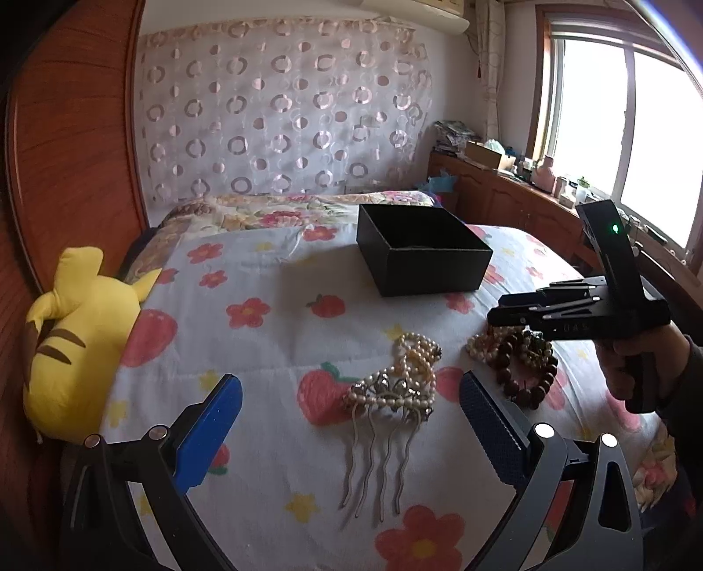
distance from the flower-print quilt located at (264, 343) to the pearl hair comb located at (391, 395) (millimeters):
114
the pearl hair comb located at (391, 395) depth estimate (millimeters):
174
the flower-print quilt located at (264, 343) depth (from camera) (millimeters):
219
